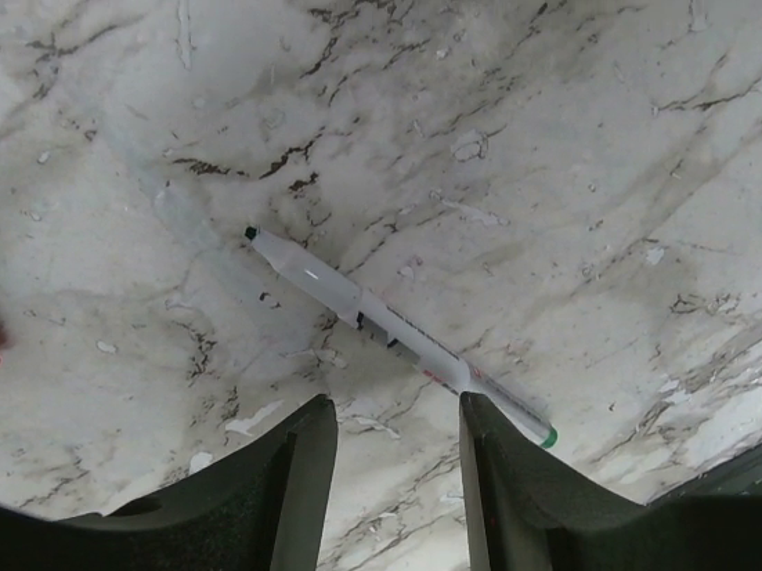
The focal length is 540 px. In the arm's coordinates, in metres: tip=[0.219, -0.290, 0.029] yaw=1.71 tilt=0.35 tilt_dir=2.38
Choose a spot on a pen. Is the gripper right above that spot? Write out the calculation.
Pen: at (357, 307)
Spot straight below the gripper: (383, 368)
Gap right in the image ≈ -0.007 m
Gap up in the image ≈ 0.027 m
Image right, in the arm's axes = (cos(yaw), sin(yaw)) = (cos(1.71), sin(1.71)) = (-0.139, 0.990)
Image up, in the arm's axes = (-sin(yaw), cos(yaw)) = (-0.990, -0.139)
Move = gap right × image right + gap up × image up = -0.007 × (-0.139, 0.990) + 0.027 × (-0.990, -0.139) = (-0.026, -0.011) m
Target = tip + move = (0.219, -0.290) + (-0.026, -0.011) = (0.193, -0.301) m
Length of the move = √((-0.026)² + (-0.011)²) = 0.028 m
Lined up (within 0.02 m)? 0.028 ≥ 0.02, so no
